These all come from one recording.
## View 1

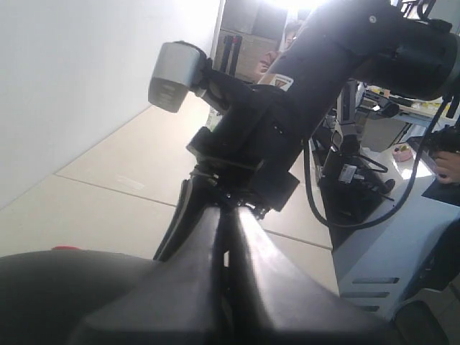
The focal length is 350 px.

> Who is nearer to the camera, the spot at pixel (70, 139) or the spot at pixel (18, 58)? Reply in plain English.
For the spot at pixel (70, 139) versus the spot at pixel (18, 58), closer to the camera is the spot at pixel (18, 58).
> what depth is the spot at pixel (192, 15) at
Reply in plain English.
The spot at pixel (192, 15) appears at a camera distance of 1603 millimeters.
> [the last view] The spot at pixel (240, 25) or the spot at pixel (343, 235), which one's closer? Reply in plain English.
Looking at the spot at pixel (343, 235) and the spot at pixel (240, 25), what sits nearer the lens is the spot at pixel (343, 235).
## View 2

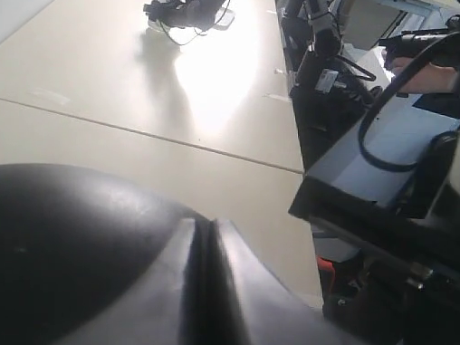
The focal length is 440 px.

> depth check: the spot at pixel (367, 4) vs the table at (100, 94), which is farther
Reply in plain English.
For the spot at pixel (367, 4) versus the table at (100, 94), the deeper object is the spot at pixel (367, 4).
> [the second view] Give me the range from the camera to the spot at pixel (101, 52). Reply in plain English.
The distance between the camera and the spot at pixel (101, 52) comes out to 1057 millimeters.
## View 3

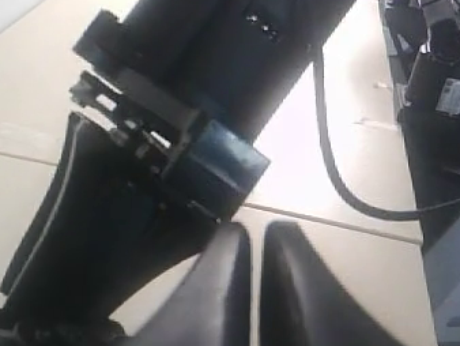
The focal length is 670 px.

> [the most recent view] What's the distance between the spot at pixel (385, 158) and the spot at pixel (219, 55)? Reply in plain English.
The 3D distance between the spot at pixel (385, 158) and the spot at pixel (219, 55) comes to 719 millimeters.
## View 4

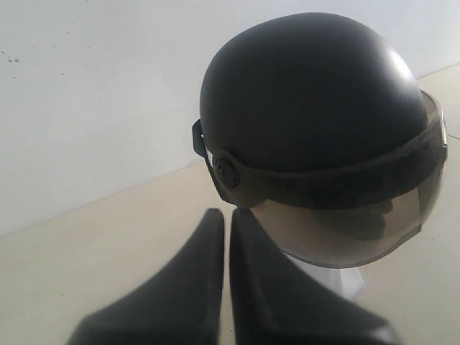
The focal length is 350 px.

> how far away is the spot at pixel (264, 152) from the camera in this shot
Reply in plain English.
From where the picture was taken, the spot at pixel (264, 152) is about 244 millimeters away.
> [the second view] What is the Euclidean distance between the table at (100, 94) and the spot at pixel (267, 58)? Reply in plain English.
The segment joining the table at (100, 94) and the spot at pixel (267, 58) has a length of 523 millimeters.
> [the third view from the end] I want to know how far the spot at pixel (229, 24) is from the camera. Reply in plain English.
The distance between the lens and the spot at pixel (229, 24) is 1378 millimeters.
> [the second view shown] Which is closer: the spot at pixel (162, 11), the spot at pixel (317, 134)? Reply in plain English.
Between the spot at pixel (162, 11) and the spot at pixel (317, 134), the one closer to the camera is the spot at pixel (162, 11).
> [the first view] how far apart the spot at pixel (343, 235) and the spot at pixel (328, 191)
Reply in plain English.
The spot at pixel (328, 191) lies at a distance from the spot at pixel (343, 235) of about 260 millimeters.
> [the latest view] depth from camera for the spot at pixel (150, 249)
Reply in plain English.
The depth of the spot at pixel (150, 249) is 668 millimeters.
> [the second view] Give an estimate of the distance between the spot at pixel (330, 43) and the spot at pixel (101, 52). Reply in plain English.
Going straight from the spot at pixel (330, 43) to the spot at pixel (101, 52) covers 536 millimeters.
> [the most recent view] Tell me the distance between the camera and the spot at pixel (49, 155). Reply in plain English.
The distance between the lens and the spot at pixel (49, 155) is 718 millimeters.
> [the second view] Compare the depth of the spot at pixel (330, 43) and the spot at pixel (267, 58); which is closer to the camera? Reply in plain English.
Between the spot at pixel (330, 43) and the spot at pixel (267, 58), the lens is nearest to the spot at pixel (330, 43).
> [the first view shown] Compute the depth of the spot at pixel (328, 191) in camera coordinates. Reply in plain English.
From the lens, the spot at pixel (328, 191) is about 1146 millimeters away.
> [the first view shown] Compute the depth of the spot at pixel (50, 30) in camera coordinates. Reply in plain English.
Looking through the camera, the spot at pixel (50, 30) is about 680 millimeters away.
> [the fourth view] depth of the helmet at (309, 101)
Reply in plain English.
The helmet at (309, 101) is at a depth of 237 millimeters.
